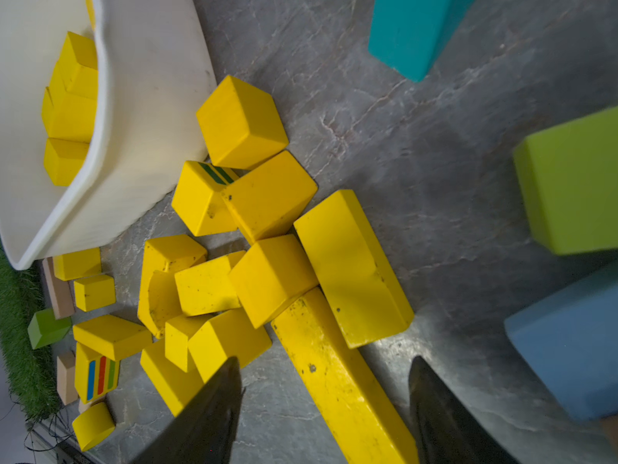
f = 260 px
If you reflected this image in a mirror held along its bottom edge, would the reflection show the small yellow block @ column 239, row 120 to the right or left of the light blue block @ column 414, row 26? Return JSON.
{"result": "left"}
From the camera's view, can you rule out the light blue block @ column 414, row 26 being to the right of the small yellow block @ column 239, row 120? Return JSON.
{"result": "no"}
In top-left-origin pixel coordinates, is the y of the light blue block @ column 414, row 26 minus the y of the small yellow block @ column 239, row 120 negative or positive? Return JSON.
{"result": "negative"}
